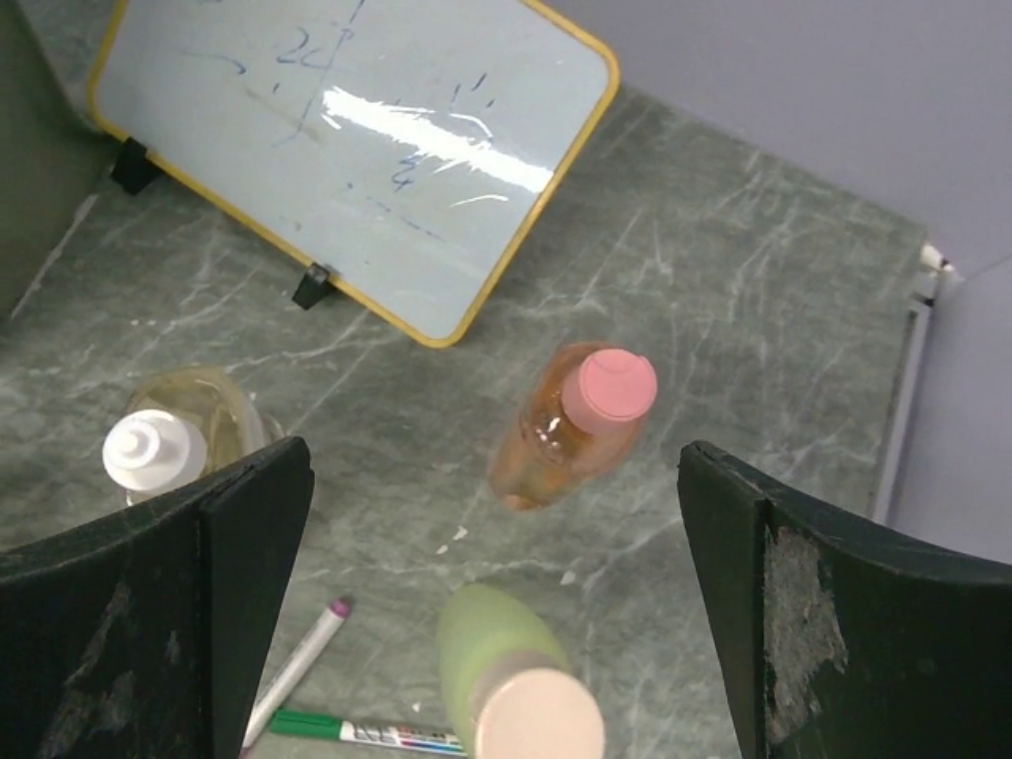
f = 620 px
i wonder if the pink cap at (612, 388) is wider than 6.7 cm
no

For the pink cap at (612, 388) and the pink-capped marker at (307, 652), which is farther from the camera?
the pink-capped marker

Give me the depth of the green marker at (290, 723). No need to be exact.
36 cm

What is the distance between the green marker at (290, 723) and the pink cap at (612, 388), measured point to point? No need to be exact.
29 cm

